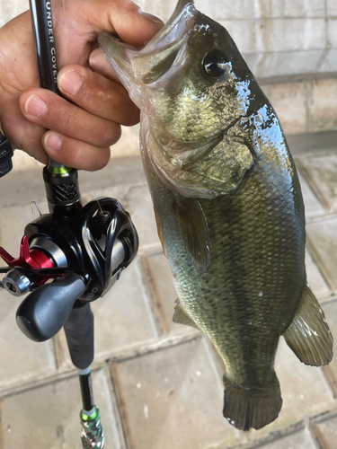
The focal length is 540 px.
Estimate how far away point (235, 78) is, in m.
0.299
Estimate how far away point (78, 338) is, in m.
0.373
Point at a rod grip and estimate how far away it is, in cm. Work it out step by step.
Location: (80, 336)
Edge pixels: (80, 307), (81, 368)
Apparent span = sqrt((81 - 80)^2 + (368 - 307)^2) = 61 px
Physical span: about 4.2 cm
Depth = focal length * physical span / apparent span = 540 * 4.2 / 61 = 37.2 cm
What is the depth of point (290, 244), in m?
0.323
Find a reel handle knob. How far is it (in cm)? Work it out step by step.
Location: (49, 307)
Edge pixels: (23, 332), (80, 276)
Apparent span = sqrt((80 - 23)^2 + (332 - 276)^2) = 80 px
Physical span: about 3.8 cm
Depth = focal length * physical span / apparent span = 540 * 3.8 / 80 = 25.6 cm
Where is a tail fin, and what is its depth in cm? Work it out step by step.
Location: (251, 404)
Edge pixels: (224, 406), (281, 403)
Apparent span = sqrt((281 - 224)^2 + (406 - 403)^2) = 57 px
Physical span: about 4.0 cm
Depth = focal length * physical span / apparent span = 540 * 4.0 / 57 = 37.9 cm
